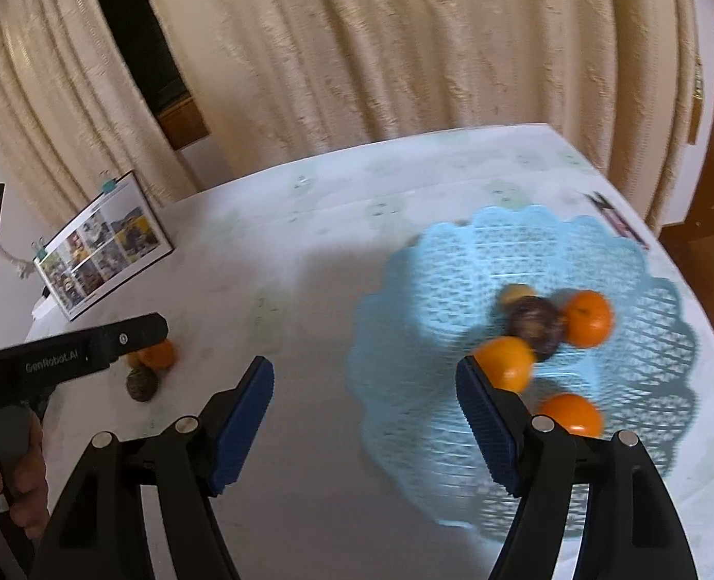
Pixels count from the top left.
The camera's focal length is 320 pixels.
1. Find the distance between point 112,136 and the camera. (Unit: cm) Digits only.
50.9
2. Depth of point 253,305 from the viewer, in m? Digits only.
0.300
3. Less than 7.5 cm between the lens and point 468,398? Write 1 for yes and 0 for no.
0
